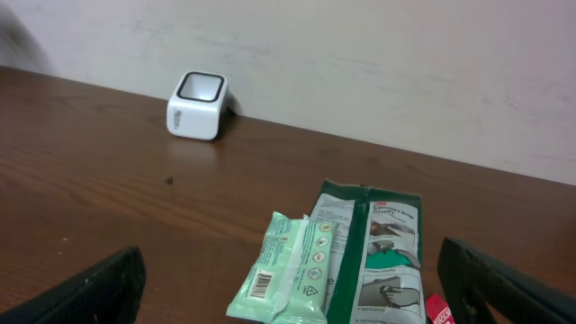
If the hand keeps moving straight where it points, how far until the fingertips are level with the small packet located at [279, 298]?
10.3 centimetres.
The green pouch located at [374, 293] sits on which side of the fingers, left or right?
Right.
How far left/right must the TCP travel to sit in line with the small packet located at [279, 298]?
0.6 centimetres to the left.
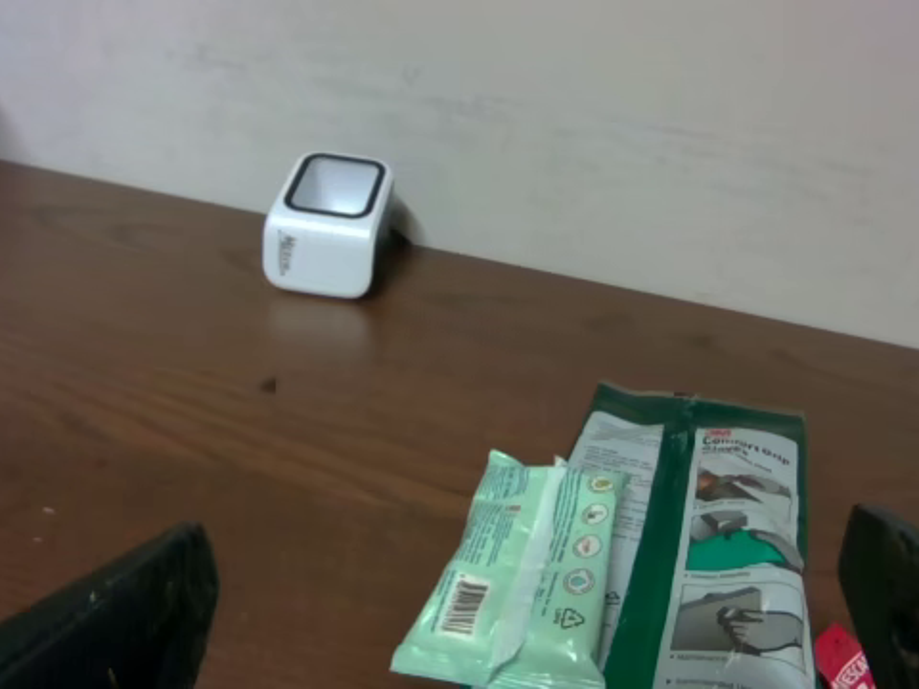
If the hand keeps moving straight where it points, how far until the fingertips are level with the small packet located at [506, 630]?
10.5 centimetres.
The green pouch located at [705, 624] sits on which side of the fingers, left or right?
Right.
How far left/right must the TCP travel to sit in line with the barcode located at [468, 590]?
2.1 centimetres to the left.
